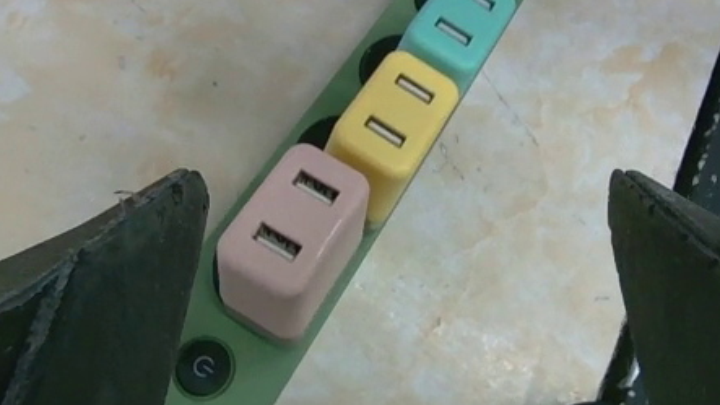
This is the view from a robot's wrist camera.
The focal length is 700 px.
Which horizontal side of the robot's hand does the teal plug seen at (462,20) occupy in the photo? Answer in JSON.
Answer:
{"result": "right"}
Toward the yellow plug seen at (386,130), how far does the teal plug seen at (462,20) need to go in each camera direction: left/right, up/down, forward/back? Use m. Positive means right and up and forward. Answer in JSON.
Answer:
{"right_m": -0.024, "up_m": -0.035, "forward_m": -0.025}
